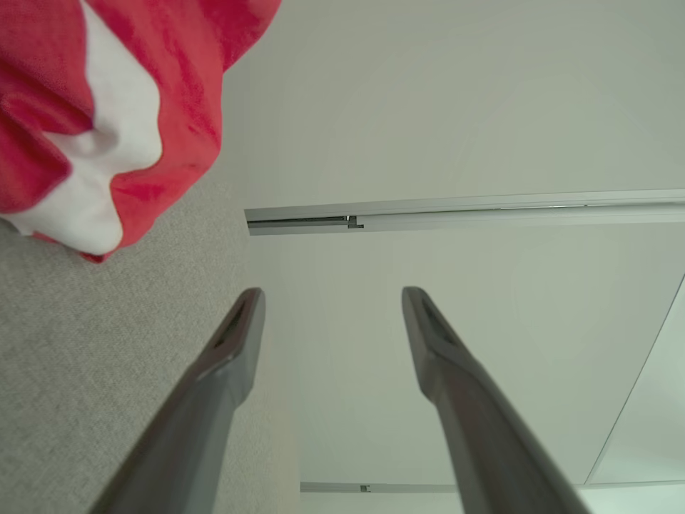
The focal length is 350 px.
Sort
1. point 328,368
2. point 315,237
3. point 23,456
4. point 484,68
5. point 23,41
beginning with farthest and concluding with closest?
1. point 328,368
2. point 315,237
3. point 484,68
4. point 23,456
5. point 23,41

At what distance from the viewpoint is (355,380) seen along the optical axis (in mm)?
988

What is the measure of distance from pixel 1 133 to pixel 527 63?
0.743 metres

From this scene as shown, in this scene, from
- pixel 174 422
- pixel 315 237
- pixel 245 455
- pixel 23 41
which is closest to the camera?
pixel 174 422

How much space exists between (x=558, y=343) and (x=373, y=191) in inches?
24.68

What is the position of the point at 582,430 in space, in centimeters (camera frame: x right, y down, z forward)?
(76.9, 55.7, 107.1)

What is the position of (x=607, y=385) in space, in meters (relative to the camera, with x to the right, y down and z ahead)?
(0.760, 0.369, 0.965)

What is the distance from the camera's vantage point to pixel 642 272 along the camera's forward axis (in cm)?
78.9

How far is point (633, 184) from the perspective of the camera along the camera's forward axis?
71.8 cm

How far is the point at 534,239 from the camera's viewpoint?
0.756 meters

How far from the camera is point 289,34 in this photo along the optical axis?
1.949ft

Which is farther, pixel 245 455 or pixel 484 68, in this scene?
pixel 484 68

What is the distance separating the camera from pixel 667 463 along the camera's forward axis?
111.0 cm

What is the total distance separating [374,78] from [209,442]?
67.0cm

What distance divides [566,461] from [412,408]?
0.614 metres

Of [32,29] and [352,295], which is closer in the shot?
[32,29]

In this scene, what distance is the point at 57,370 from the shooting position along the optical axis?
0.149m

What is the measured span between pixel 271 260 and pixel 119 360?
618mm

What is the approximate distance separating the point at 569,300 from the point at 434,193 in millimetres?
429

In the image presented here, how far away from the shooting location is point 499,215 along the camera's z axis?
0.748 meters

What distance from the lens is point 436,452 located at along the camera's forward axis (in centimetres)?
115.8

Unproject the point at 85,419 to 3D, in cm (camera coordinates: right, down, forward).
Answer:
(-12.5, 7.9, 16.1)

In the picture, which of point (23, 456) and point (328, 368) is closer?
point (23, 456)
